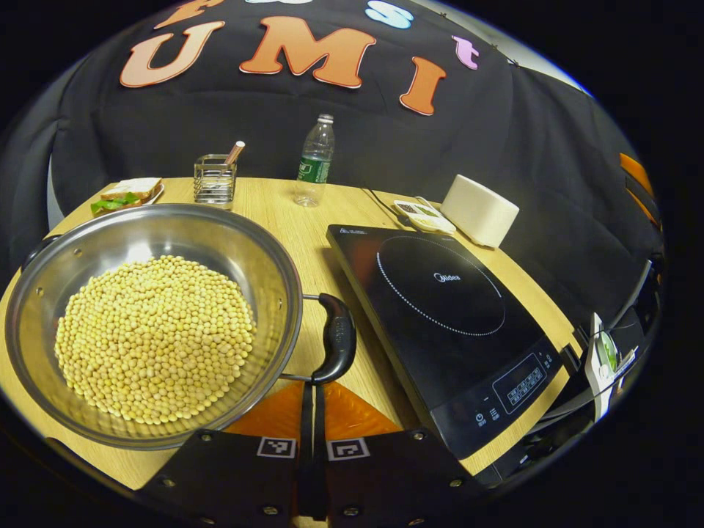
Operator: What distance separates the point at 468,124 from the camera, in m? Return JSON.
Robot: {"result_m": 0.689}
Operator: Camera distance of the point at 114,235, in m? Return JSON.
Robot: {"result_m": 0.168}
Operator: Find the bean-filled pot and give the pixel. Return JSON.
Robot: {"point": [274, 271]}
